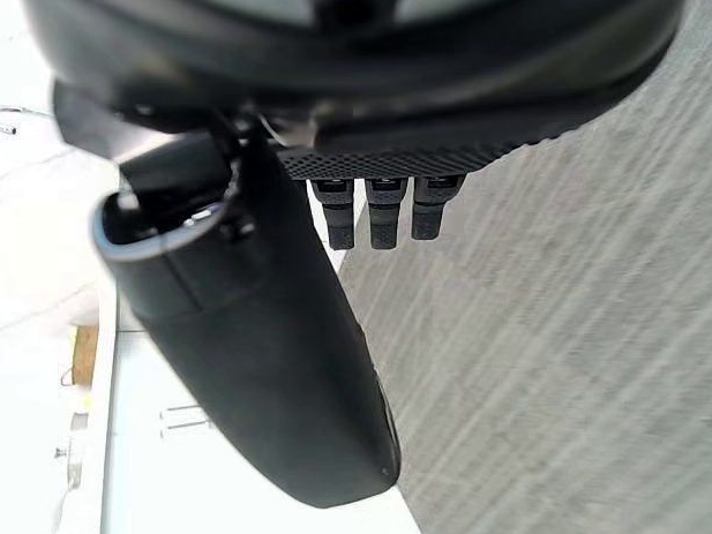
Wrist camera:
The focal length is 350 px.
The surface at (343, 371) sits 2.4 inches from the camera.
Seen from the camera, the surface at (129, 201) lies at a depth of 2.5 inches.
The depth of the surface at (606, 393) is 21.5 inches.
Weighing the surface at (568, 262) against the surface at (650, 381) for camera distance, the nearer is the surface at (650, 381).
